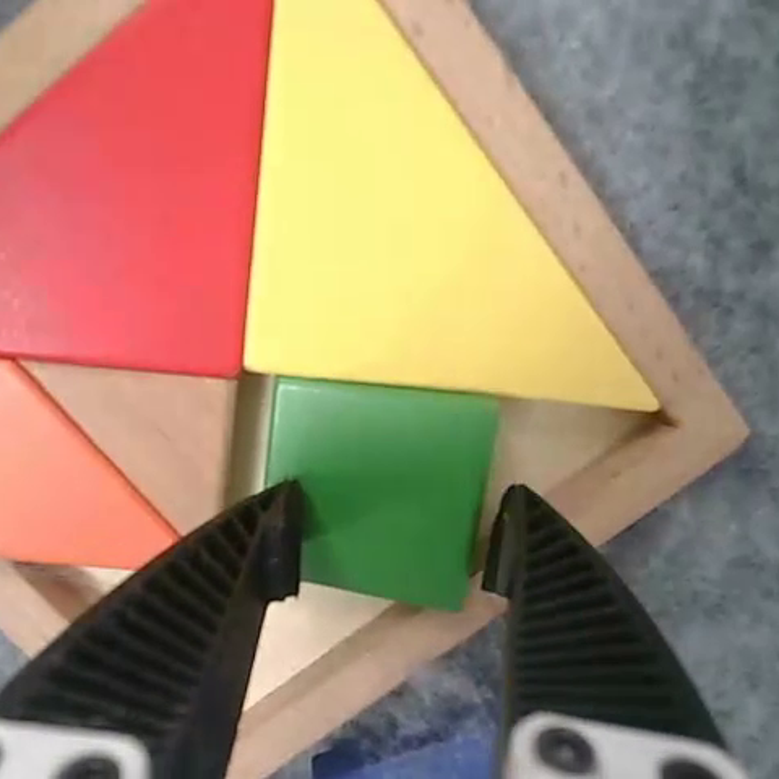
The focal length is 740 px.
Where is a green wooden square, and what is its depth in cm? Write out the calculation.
Pixel: (385, 484)
Endpoints: (266, 476), (480, 504)
Span in pixels = sqrt((480 - 266)**2 + (504 - 476)**2) = 216 px
Actual span ~ 3.5 cm
Depth = focal length * actual span / span in pixels = 740 * 3.5 / 216 = 12.0 cm
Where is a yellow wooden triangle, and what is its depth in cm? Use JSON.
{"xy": [398, 244], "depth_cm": 11.4}
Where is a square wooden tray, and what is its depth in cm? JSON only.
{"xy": [580, 244], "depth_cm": 11.6}
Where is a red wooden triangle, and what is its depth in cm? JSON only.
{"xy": [91, 213], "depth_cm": 11.2}
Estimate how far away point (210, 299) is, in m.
0.12
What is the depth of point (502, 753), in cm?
7.4
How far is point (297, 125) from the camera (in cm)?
11.0
